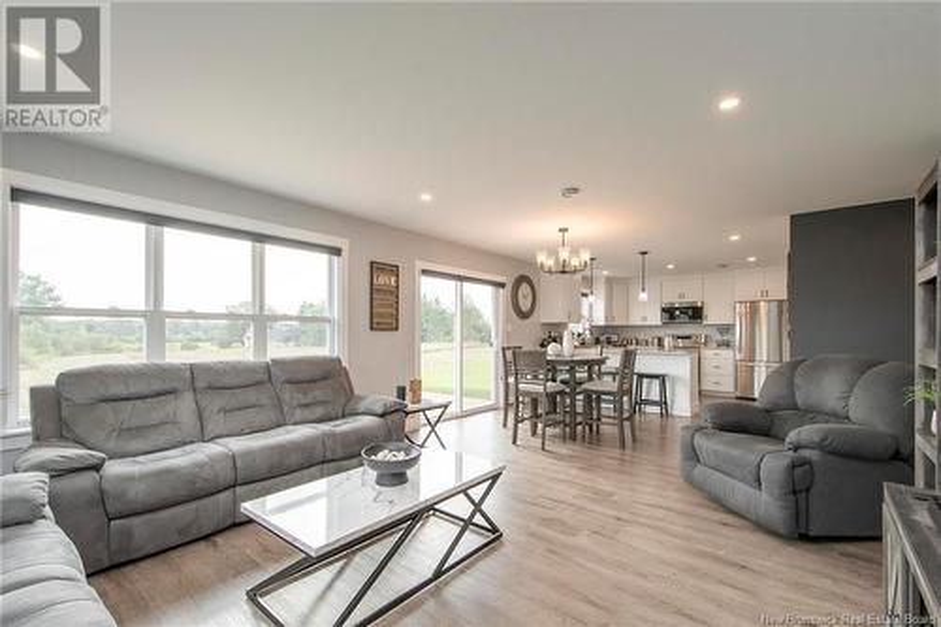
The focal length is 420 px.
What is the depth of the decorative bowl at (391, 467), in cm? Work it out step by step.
Endpoints: (361, 454), (421, 454)
Actual size ≈ 31.9 cm
Size in pixels = 421 - 361 = 60 px
Distance = focal length × actual size / size in pixels = 420 × 31.9 / 60 = 223.3 cm
